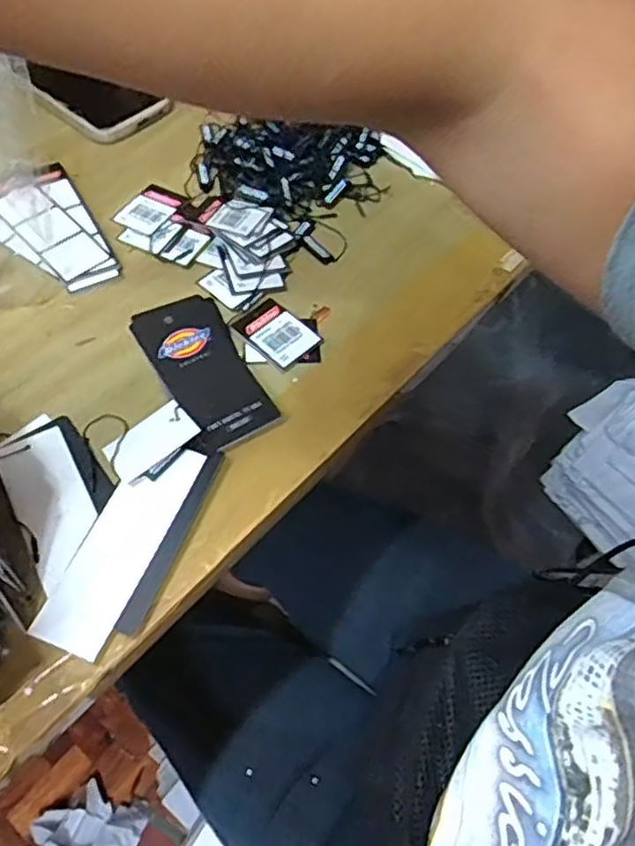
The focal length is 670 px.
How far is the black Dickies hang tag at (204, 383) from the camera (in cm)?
41.5
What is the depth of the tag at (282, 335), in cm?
44.1
